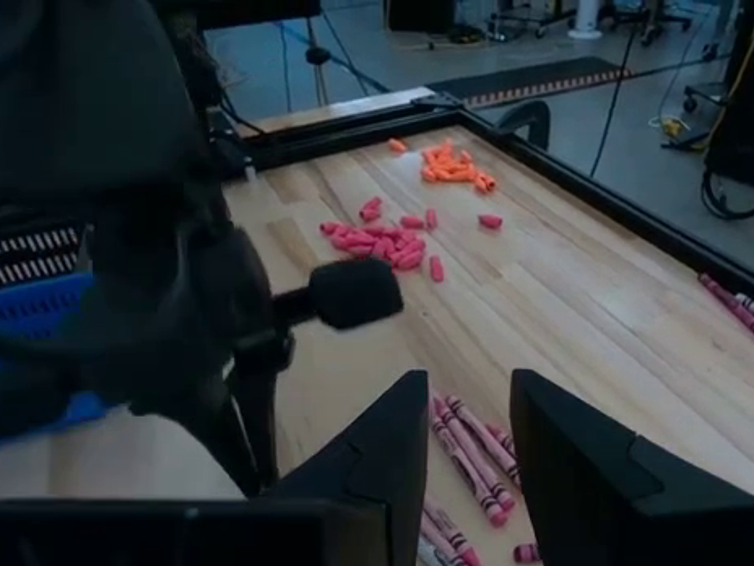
The red-pink crayon near x=455, y=428 sits 243 millimetres from the gripper's fingertips.
